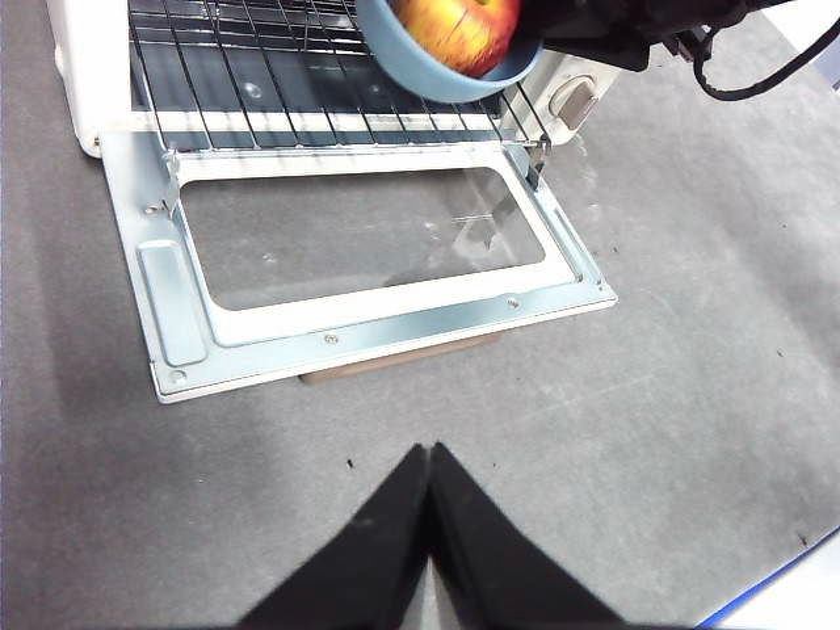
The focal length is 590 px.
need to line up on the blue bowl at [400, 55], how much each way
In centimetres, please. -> Left: 1.7 cm; up: 9.0 cm
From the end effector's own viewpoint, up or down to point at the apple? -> Up
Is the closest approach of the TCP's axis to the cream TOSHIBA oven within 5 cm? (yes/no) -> No
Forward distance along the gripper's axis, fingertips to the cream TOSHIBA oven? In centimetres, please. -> 30.1 cm
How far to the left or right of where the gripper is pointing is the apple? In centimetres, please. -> Right: 2.0 cm
